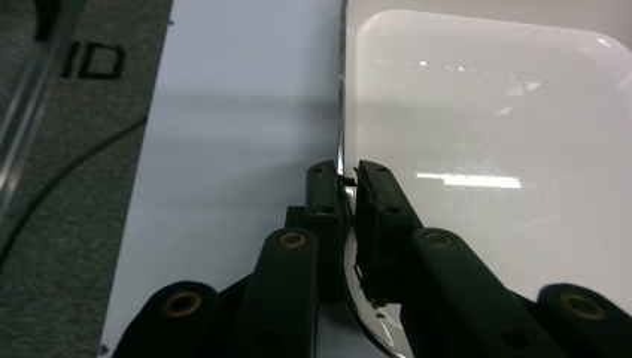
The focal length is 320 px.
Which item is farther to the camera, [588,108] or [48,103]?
[48,103]

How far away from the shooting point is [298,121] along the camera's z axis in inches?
4.90

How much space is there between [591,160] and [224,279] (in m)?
0.147

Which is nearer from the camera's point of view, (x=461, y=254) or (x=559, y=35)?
(x=461, y=254)

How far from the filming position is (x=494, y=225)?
115 mm

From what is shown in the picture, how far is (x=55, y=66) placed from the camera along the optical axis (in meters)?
0.808

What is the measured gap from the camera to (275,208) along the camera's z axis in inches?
4.41

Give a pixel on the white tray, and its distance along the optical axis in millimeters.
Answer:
[483, 149], 126 millimeters

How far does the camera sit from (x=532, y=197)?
0.395 feet

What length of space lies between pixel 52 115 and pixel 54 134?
0.053 meters

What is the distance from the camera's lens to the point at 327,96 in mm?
129

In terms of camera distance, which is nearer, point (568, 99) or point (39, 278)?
point (568, 99)

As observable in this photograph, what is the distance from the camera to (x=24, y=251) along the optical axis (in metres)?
0.665

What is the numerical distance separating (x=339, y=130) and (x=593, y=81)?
0.401ft

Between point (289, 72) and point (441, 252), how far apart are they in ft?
0.314

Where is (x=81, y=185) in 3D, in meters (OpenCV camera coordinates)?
(-0.523, 0.016, 0.717)

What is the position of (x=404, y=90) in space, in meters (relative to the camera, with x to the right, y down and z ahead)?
(0.037, -0.036, 0.133)

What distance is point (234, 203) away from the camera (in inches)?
4.39
